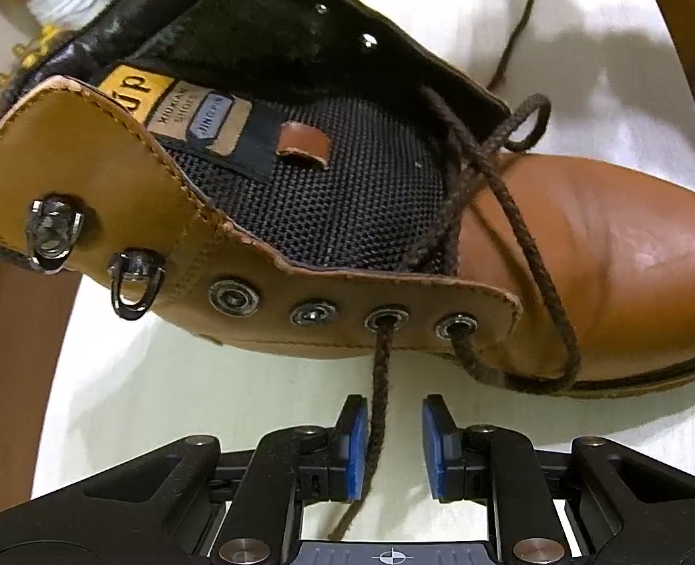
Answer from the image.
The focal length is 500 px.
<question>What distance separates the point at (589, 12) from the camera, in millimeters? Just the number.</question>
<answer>256</answer>
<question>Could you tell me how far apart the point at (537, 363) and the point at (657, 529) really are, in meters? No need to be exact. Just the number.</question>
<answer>0.10</answer>
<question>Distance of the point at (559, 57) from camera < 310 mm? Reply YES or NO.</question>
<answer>YES</answer>
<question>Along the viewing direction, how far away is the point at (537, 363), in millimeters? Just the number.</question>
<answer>151</answer>
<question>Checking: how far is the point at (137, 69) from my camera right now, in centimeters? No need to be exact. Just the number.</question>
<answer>13</answer>
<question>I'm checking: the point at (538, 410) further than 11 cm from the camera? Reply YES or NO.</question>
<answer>YES</answer>
